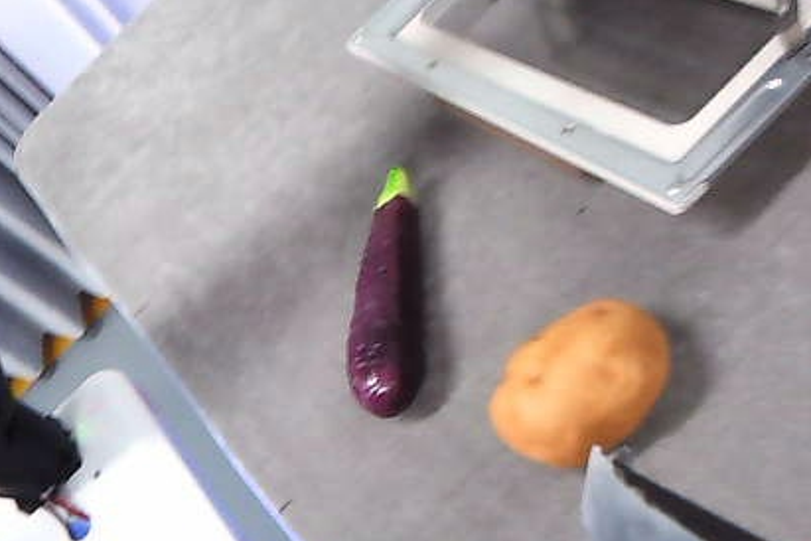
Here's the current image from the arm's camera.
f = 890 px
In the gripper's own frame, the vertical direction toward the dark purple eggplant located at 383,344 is down.
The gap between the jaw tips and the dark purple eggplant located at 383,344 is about 0.371 m.
